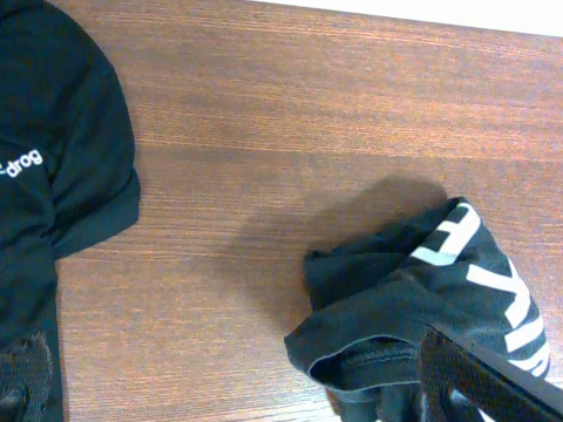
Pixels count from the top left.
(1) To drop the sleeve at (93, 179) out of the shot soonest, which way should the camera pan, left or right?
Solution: right
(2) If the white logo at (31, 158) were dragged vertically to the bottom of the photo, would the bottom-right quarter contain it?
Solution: no
